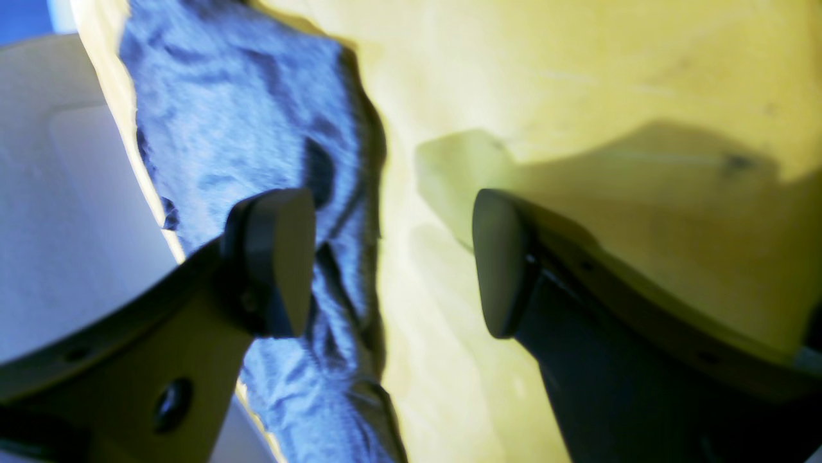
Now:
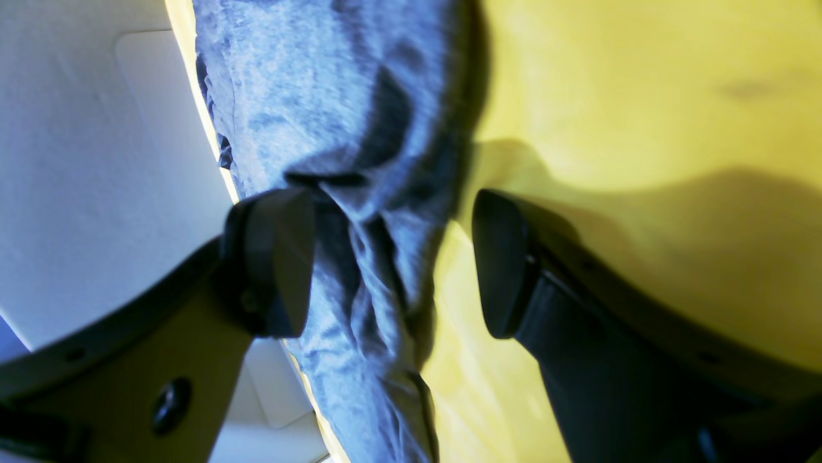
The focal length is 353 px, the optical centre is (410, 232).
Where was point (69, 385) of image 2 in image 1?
on the gripper
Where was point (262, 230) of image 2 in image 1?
on the gripper
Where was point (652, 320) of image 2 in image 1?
on the gripper
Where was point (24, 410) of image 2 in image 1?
on the gripper
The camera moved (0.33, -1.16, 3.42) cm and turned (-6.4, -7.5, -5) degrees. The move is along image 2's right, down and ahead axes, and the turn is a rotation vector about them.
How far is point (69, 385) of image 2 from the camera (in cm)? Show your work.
Match in image 1: it moves with the camera, so can't triangulate
Estimated depth ≈ 4.8 cm
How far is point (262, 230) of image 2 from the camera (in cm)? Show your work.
Match in image 1: it moves with the camera, so can't triangulate
Estimated depth ≈ 8.5 cm
